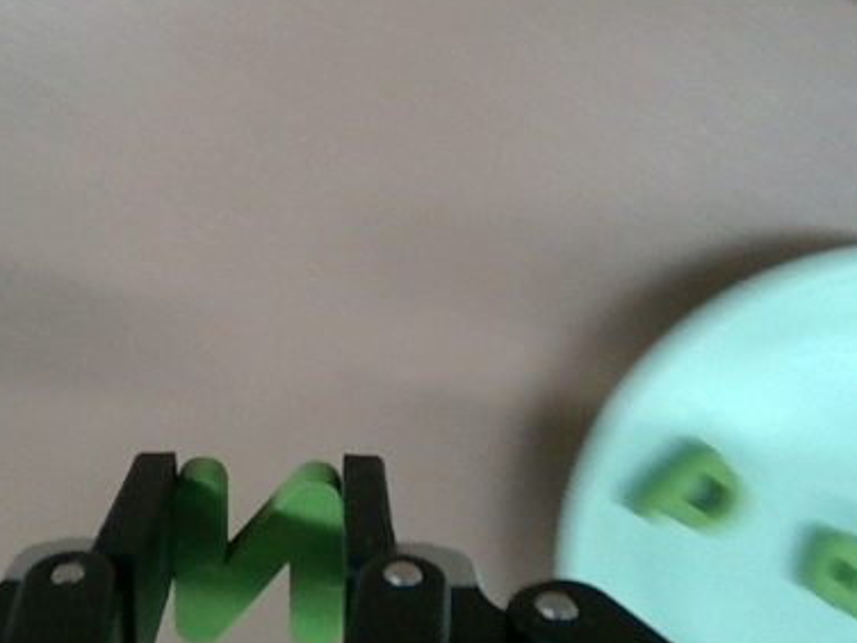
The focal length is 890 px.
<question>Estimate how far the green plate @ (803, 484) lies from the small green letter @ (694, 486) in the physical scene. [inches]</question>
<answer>1.5 inches.</answer>
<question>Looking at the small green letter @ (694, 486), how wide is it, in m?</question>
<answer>0.026 meters.</answer>
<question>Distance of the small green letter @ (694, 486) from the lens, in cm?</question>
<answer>28.2 centimeters.</answer>
